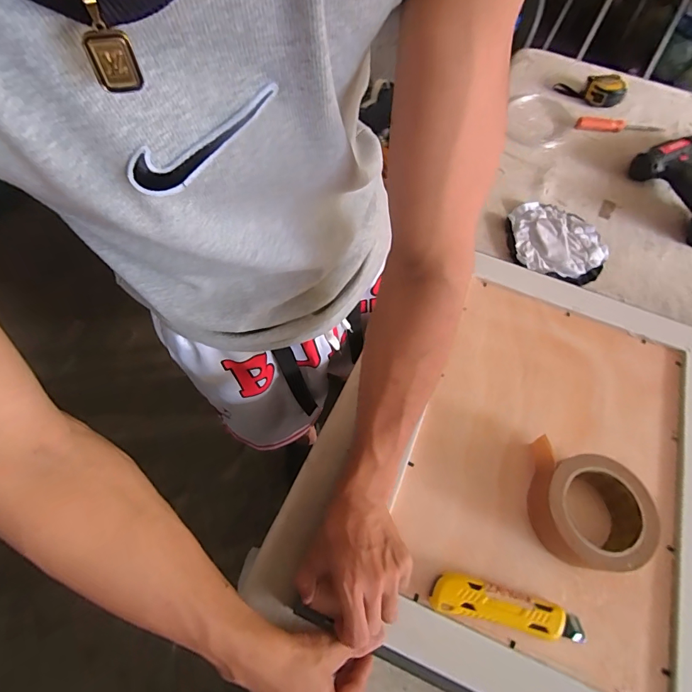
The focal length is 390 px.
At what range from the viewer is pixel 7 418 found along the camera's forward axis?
206mm

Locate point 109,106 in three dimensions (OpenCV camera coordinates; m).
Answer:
(-0.093, -0.094, 0.155)

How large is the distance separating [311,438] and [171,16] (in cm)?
108.7

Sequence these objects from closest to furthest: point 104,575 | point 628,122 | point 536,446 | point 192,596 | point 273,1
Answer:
point 273,1
point 104,575
point 192,596
point 536,446
point 628,122

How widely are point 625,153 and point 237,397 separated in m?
0.83

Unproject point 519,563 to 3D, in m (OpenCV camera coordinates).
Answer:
(0.178, 0.224, 0.405)

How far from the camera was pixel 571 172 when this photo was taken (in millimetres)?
740

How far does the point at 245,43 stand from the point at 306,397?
51.4 cm

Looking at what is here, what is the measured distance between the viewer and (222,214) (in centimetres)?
25.0

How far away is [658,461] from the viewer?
462mm

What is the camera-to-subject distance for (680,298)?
1.973 feet

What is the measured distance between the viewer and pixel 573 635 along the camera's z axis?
1.251 ft

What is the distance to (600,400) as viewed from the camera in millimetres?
499

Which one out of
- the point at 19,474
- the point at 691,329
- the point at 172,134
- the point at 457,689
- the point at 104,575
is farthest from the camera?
the point at 691,329

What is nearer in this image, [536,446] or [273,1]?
[273,1]

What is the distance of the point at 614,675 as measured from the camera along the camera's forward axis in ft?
1.22

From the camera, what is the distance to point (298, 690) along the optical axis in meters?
0.30

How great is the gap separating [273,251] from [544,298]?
0.43 meters

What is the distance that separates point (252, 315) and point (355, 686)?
1.127 ft

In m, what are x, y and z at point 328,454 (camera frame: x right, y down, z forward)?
(-0.021, 0.128, 0.465)

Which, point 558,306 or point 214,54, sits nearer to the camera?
point 214,54

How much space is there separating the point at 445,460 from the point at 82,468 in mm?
355

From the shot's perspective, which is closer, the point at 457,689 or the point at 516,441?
the point at 457,689
